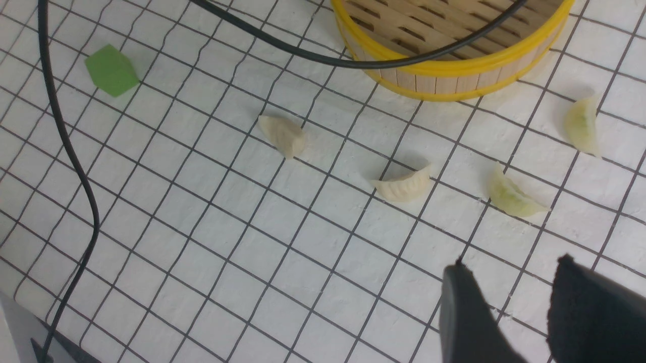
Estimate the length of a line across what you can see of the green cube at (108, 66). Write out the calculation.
Actual span ≈ 5.2 cm
Endpoints: (98, 49), (125, 92)
Span in the image = √((125 - 98)² + (92 - 49)²) = 51 px
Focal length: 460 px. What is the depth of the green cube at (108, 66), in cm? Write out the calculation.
Depth = focal length × actual span / span in the image = 460 × 5.2 / 51 = 46.9 cm
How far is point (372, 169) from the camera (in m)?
0.439
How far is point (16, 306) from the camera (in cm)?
49.1
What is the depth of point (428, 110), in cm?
44.1
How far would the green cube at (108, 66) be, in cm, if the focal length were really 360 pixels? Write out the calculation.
Depth = focal length × actual span / span in the image = 360 × 5.2 / 51 = 36.7 cm
